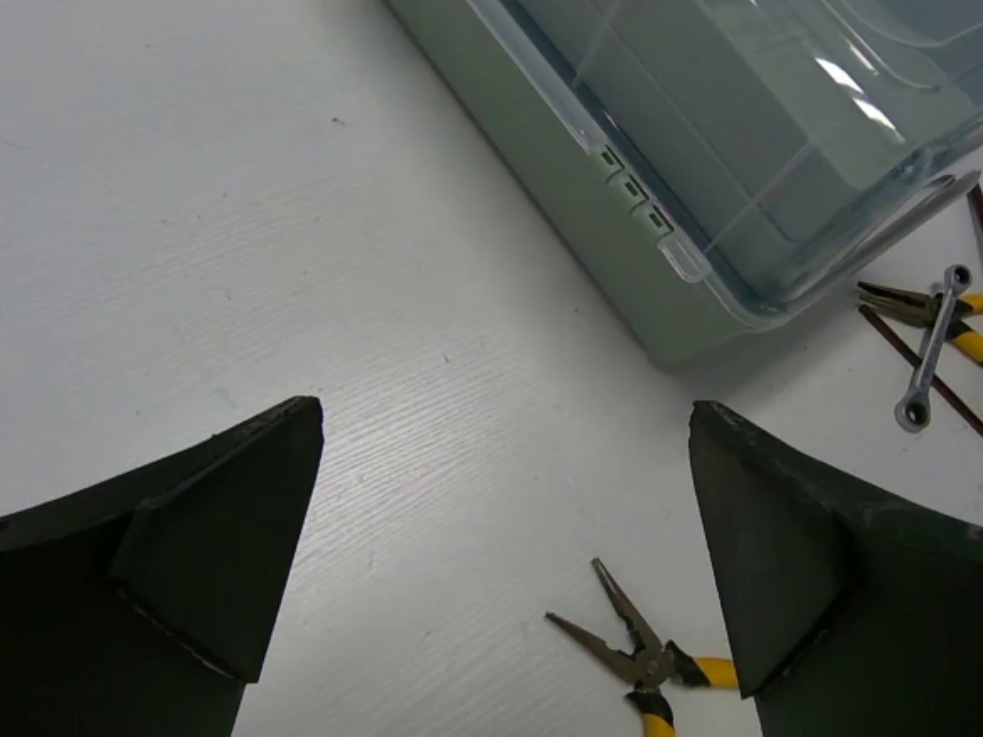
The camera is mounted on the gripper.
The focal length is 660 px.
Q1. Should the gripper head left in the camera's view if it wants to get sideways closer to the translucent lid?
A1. No.

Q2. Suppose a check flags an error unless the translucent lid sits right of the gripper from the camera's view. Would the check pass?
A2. Yes.

